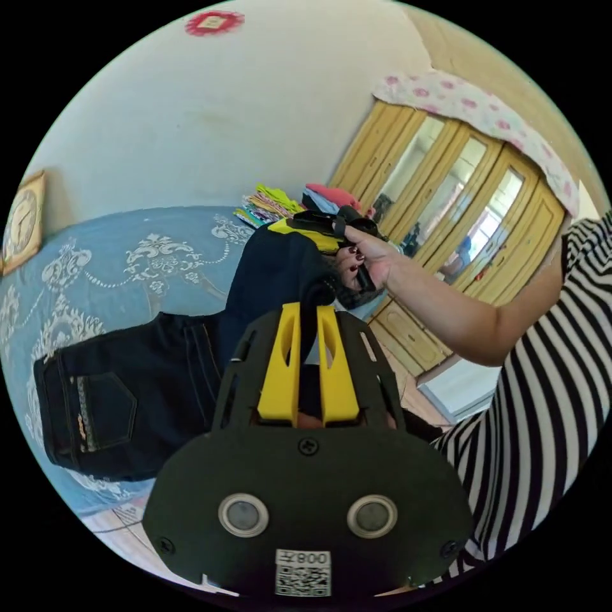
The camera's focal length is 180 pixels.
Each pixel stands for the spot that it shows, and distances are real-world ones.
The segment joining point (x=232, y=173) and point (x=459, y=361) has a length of 2.55 m.
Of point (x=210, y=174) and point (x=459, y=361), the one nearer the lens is point (x=210, y=174).
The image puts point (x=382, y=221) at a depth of 1.50 m.
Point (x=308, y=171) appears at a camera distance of 1.35 m.
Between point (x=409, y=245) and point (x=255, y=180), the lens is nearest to point (x=255, y=180).
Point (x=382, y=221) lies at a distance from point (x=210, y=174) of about 1.49 m.
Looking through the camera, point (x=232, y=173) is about 0.94 m away.
